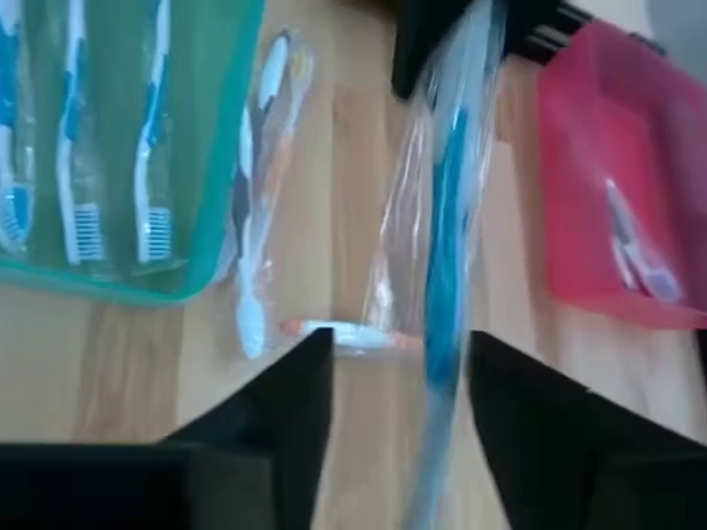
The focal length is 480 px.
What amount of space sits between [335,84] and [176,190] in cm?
14.8

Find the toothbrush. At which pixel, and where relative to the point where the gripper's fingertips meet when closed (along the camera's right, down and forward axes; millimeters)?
(445,280), offset (8, -16, -7)

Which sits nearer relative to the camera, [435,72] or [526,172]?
[435,72]

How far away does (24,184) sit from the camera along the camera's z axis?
0.232 meters

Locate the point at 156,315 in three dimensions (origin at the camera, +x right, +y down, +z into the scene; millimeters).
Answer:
(-104, 27, 253)

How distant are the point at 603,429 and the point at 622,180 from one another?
19.53 inches

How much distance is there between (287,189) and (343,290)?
74mm

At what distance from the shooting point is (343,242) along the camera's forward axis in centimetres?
31.8

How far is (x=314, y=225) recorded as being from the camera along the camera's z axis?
31.0 cm

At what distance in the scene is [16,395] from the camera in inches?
8.55

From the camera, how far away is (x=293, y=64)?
13.18 inches

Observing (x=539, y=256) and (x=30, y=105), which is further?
(x=539, y=256)

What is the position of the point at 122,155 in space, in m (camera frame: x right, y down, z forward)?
(-0.125, -0.059, 0.258)

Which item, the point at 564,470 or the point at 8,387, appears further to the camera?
the point at 8,387

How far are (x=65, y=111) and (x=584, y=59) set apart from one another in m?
0.389

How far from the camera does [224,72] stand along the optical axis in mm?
302

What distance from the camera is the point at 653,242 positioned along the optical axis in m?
0.467

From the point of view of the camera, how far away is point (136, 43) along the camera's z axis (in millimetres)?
277
